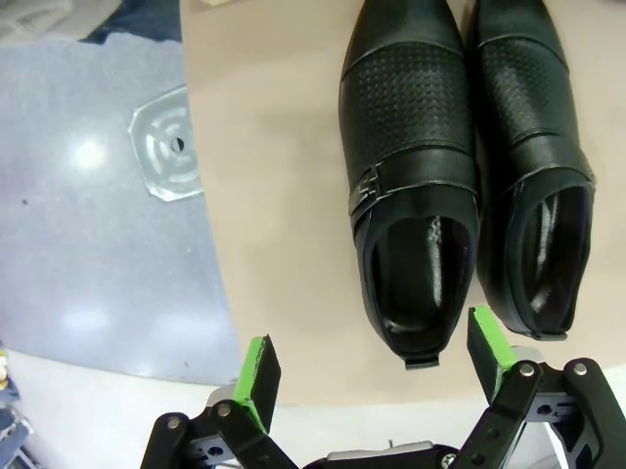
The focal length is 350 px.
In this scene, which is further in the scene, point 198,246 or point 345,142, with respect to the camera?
point 198,246

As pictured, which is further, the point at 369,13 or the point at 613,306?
the point at 613,306

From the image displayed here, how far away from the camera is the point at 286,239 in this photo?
297 mm

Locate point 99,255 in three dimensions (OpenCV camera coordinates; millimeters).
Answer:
(-1008, 19, 1397)

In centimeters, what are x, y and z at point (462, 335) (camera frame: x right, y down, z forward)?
(13.5, 8.0, 31.2)

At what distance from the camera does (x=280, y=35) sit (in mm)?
234

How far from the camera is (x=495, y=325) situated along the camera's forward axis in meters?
0.112

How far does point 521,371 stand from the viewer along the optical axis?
0.286 ft

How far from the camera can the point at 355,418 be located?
1.556 metres

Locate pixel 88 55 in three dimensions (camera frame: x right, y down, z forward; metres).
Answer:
(-0.927, -0.785, 1.041)

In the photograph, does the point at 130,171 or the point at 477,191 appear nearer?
the point at 477,191

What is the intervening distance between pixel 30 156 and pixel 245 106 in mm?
1682

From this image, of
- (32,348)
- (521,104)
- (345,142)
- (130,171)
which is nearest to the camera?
(521,104)

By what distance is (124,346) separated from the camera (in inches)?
62.78

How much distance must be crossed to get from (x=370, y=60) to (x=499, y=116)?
9.1 centimetres

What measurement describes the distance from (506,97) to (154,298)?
1.548 meters

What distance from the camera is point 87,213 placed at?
1.320 m

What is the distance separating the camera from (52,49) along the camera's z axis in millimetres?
1030

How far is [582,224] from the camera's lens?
19.2cm

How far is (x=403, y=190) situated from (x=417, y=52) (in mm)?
94

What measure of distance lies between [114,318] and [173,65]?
120.1 cm

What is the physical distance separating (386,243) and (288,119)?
0.401 feet

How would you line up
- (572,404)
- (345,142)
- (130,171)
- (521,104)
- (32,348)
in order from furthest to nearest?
(32,348) > (130,171) > (345,142) > (521,104) > (572,404)
